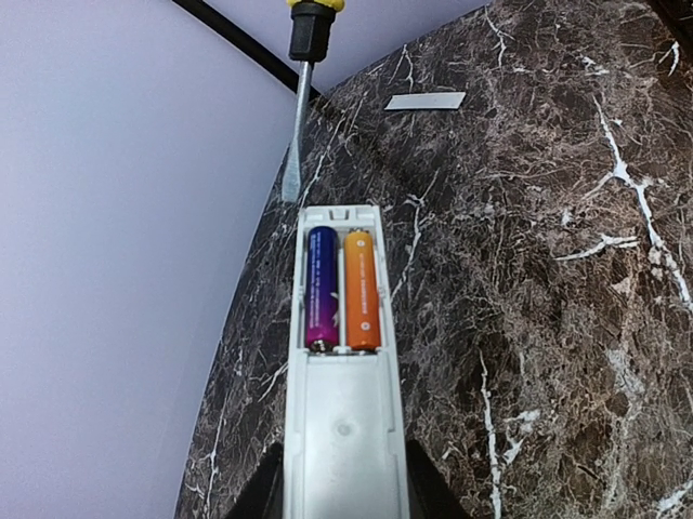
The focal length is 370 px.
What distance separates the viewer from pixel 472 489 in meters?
0.23

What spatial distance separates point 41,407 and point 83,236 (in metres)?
0.28

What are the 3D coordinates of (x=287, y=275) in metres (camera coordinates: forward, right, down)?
(0.537, -0.073, 0.021)

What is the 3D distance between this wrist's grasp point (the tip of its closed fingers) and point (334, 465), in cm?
1.8

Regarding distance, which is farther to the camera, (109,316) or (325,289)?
(109,316)

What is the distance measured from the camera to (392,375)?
90 mm

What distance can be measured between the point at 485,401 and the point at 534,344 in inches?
2.26

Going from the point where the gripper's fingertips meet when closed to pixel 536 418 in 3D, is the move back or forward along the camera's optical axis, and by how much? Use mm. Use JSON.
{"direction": "forward", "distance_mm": 130}

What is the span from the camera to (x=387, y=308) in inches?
4.15

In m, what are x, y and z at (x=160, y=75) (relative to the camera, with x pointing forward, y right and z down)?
(0.619, -0.352, -0.370)

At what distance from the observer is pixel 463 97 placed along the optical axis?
42.8cm

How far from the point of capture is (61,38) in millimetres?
472

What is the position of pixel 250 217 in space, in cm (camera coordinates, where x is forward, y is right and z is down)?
(72.8, -17.4, -8.6)

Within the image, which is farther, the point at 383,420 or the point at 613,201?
the point at 613,201

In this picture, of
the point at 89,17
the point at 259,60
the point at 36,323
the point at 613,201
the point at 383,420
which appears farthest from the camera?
the point at 259,60

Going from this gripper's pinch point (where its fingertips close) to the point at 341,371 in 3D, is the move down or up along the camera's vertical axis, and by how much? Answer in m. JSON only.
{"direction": "up", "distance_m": 0.026}

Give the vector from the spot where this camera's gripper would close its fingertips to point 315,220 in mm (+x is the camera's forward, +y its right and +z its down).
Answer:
(39, -10, -68)

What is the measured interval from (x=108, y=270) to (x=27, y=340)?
0.18m

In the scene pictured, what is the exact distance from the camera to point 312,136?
701 mm

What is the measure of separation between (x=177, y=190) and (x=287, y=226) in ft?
0.74

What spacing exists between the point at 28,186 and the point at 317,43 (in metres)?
0.59

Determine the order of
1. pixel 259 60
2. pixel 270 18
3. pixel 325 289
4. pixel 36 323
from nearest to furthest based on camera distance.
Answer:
pixel 325 289 → pixel 36 323 → pixel 270 18 → pixel 259 60

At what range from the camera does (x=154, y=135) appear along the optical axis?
60.5cm

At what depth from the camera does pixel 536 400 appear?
228mm

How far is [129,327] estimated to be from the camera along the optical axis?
1.762ft

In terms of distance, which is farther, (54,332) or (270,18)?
(270,18)

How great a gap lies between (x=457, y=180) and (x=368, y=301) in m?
0.32
